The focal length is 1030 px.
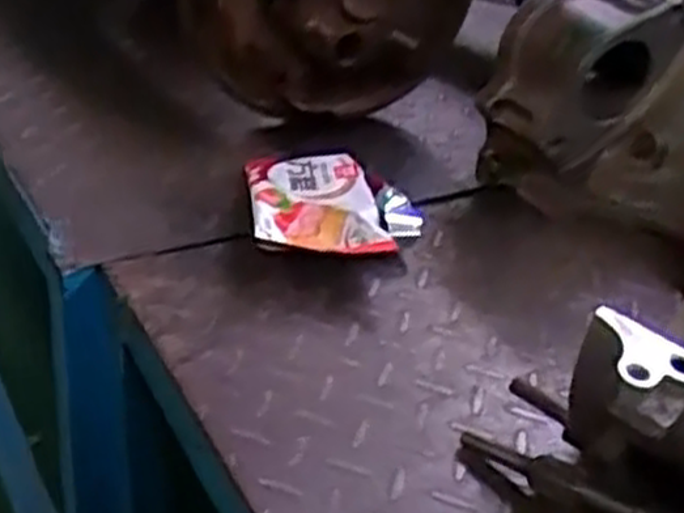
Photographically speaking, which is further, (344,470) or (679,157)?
(679,157)

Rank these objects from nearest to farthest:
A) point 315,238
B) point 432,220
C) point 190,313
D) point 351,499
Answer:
point 351,499
point 190,313
point 315,238
point 432,220

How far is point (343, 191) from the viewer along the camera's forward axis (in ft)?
2.400

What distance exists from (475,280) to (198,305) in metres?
0.190

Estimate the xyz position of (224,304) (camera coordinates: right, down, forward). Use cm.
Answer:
(-7.1, 2.9, 61.8)

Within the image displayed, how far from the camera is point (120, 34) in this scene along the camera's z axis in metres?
0.967

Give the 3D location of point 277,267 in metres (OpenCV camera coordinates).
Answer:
(-0.040, 0.007, 0.644)

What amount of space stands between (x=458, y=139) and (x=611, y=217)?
0.547 ft

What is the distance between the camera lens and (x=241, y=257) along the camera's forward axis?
0.652 m

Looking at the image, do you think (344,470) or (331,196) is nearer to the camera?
(344,470)

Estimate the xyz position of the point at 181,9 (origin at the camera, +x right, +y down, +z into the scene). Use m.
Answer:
(-0.127, -0.195, 0.805)

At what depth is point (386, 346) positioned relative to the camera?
0.605 m

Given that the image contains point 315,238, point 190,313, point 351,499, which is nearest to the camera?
point 351,499

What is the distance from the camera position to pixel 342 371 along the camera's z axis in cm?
58.0

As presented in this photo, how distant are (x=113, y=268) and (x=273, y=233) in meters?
0.104

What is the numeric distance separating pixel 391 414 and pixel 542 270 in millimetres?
193

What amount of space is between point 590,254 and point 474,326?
0.129 metres

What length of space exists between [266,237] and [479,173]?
0.698 ft

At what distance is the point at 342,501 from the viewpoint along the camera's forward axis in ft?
1.636

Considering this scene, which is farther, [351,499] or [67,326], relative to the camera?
[67,326]

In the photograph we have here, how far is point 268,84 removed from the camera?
828mm

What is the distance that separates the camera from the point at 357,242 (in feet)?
2.184

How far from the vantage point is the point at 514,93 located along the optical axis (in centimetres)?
74.8
